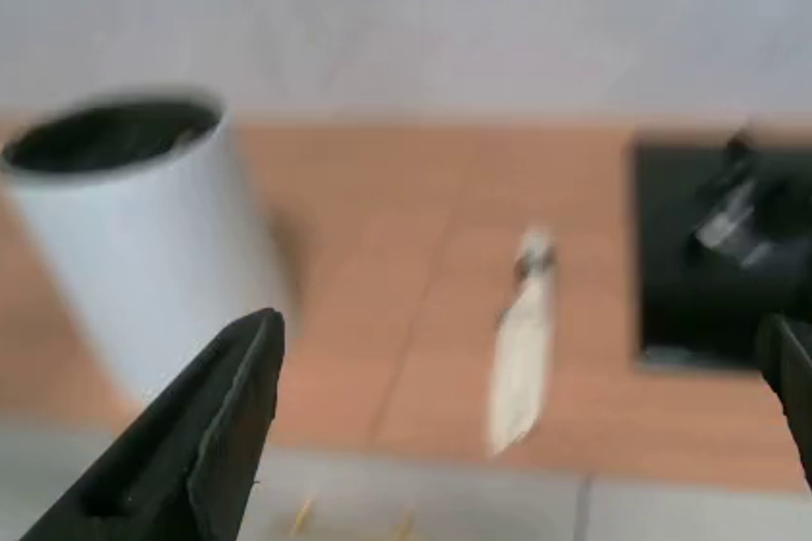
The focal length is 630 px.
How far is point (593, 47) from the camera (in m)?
0.83
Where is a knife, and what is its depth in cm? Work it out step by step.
Location: (522, 366)
Edges: (495, 338), (552, 347)
Apparent size = sqrt((552 - 495)**2 + (347 - 338)**2) = 58 px
Physical size ~ 4.7 cm
Depth = focal length * physical size / apparent size = 630 * 4.7 / 58 = 51.1 cm
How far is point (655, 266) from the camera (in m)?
0.59
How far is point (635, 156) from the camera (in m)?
0.75
